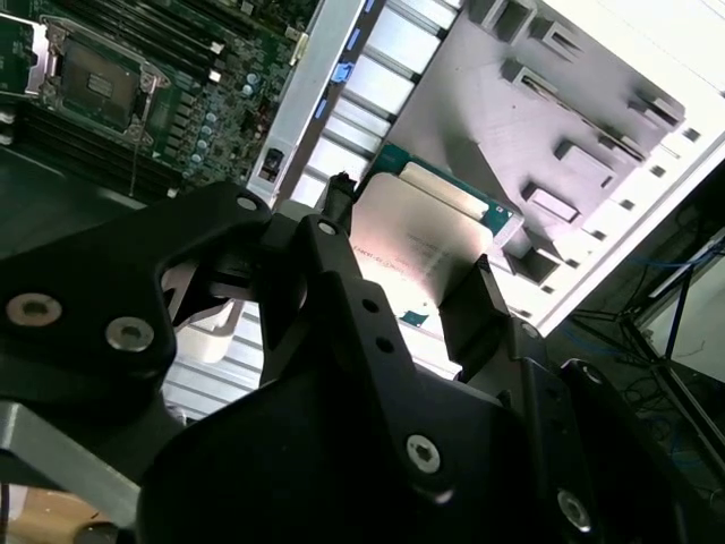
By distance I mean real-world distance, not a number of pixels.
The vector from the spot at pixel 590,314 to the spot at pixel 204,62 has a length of 148.6 cm.
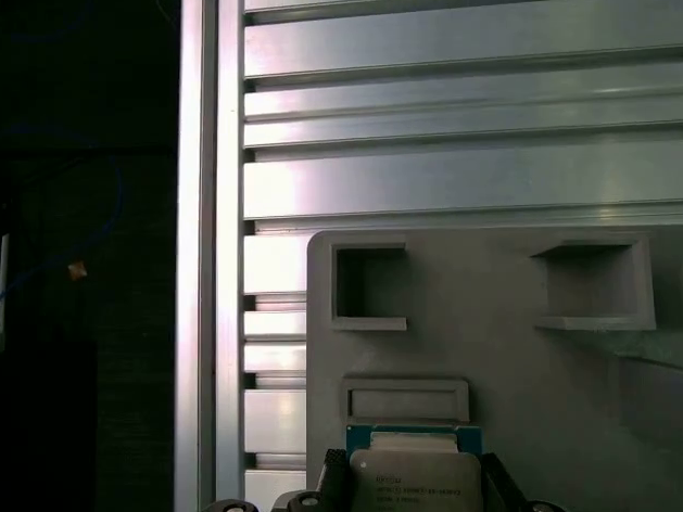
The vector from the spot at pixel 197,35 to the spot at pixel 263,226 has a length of 10.9 cm.
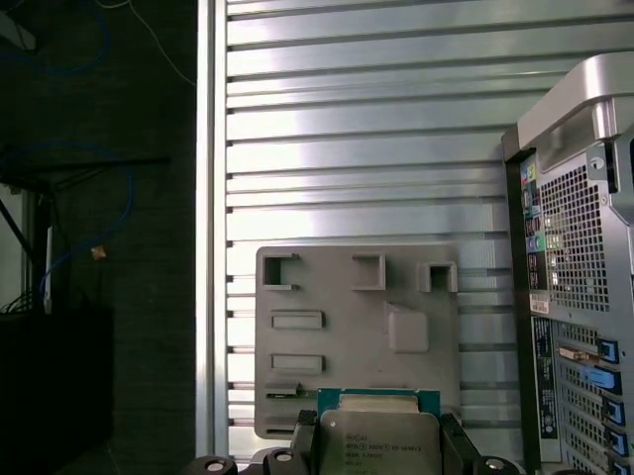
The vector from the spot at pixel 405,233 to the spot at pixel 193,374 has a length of 113.2 cm.
